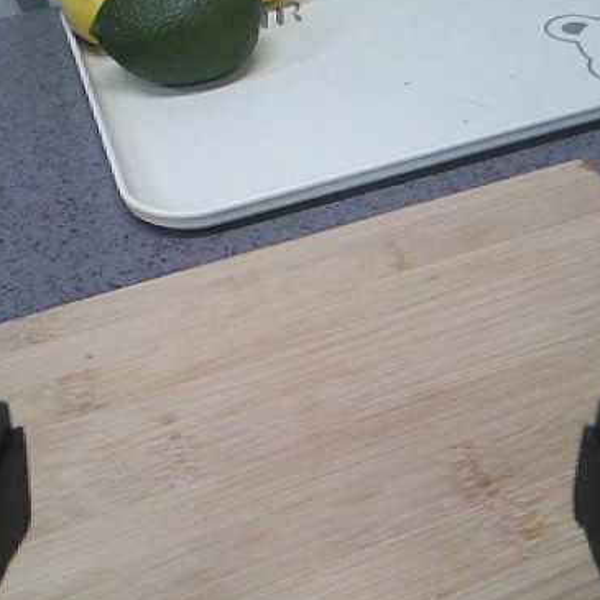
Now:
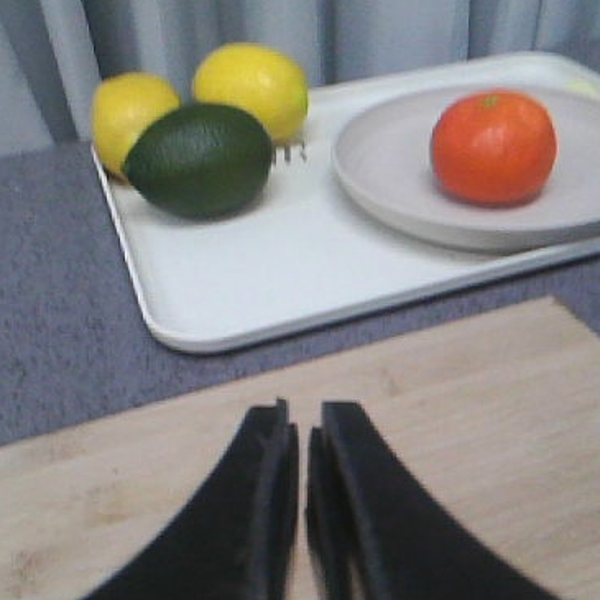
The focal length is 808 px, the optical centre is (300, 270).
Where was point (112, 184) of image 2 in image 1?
[84, 51]
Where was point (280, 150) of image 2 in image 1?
[271, 12]
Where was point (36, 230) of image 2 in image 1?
[2, 104]
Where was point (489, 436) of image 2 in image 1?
[511, 311]
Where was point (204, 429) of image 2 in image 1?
[189, 310]
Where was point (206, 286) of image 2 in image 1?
[191, 159]
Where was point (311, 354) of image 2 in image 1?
[309, 229]
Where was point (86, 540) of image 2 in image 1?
[57, 432]
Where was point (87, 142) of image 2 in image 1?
[56, 7]
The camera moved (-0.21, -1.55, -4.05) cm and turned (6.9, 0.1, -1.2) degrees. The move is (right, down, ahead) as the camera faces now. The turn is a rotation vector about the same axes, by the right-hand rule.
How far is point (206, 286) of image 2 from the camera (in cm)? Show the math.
In image 1: (191, 159)
Lens distortion: small
Without the rotation = (191, 159) rotated by (-6.9, -0.1, 1.2) degrees = (192, 255)
Parallax in y = 255 − 286 = -31 px
Pixels from centre = 255 − 270 = -15 px
Depth = (focal length × move down − pixels from centre × move ahead) ÷ parallax = (808 × (-1.55) − (-15) × (-4.05)) ÷ (-31) = (-1252.4 − 60.75) ÷ (-31) = -1313.15 ÷ (-31) = 42.4 cm
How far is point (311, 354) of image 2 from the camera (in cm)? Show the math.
In image 1: (309, 229)
Lens distortion: small
Without the rotation = (309, 229) rotated by (-6.9, -0.1, 1.2) degrees = (307, 327)
Parallax in y = 327 − 354 = -27 px
Pixels from centre = 327 − 270 = 57 px
Depth = (focal length × move down − pixels from centre × move ahead) ÷ parallax = (808 × (-1.55) − 57 × (-4.05)) ÷ (-27) = (-1252.4 − (-230.85)) ÷ (-27) = -1021.55 ÷ (-27) = 37.8 cm
